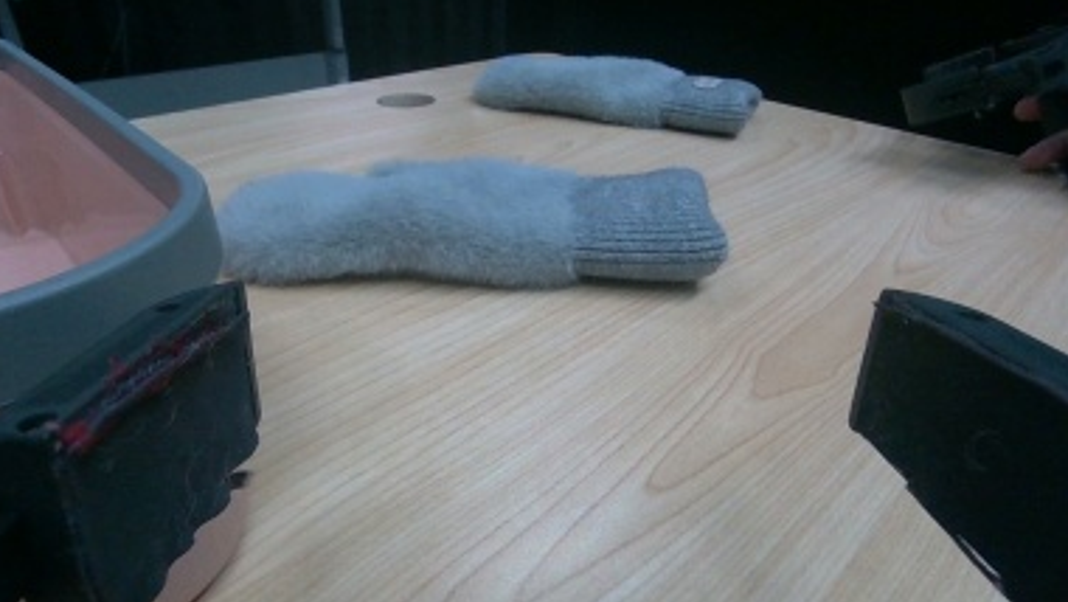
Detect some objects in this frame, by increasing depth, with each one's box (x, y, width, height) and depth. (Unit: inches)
gray fuzzy sock: [216, 160, 512, 127], 10.1 in
gray fuzzy sock: [472, 56, 290, 79], 18.4 in

